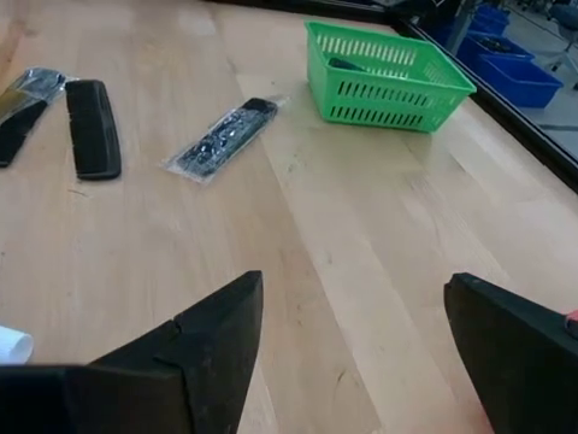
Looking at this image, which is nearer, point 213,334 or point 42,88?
point 213,334

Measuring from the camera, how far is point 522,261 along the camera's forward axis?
0.28 meters

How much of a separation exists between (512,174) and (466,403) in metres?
0.26

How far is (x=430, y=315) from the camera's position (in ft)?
0.75

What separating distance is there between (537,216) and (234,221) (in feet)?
0.86

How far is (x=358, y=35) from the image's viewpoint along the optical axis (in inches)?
15.95

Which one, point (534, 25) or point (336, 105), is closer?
point (336, 105)

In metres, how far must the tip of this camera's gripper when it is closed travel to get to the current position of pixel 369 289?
0.13

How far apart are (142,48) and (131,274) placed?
28.1 cm

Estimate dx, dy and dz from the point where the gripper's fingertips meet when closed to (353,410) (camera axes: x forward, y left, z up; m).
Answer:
(0.073, -0.012, -0.072)

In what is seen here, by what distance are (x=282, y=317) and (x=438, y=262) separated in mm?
122

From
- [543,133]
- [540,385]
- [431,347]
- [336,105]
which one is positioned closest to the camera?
[540,385]

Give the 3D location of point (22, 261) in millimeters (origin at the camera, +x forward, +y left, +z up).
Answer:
(207, 136, -22)

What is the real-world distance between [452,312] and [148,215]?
19.7 centimetres

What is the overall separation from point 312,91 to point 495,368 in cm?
35.5

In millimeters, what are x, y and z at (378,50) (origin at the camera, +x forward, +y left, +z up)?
(418, -98, 181)

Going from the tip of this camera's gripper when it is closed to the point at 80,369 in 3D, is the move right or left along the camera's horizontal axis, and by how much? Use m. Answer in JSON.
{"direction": "left", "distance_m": 0.038}

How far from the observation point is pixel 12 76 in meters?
0.32

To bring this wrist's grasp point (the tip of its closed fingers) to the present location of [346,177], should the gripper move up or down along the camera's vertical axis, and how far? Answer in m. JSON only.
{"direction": "up", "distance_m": 0.051}

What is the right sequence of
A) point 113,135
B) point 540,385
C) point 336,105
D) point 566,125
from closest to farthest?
point 540,385, point 113,135, point 336,105, point 566,125

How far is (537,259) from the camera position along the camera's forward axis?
28.4 cm

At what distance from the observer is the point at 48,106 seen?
303 millimetres

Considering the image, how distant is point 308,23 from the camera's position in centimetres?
38.4

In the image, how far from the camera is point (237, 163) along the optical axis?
0.30 meters

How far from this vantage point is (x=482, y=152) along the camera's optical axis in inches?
15.39

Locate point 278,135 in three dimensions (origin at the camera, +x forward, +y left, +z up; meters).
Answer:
(0.337, 0.008, 0.070)
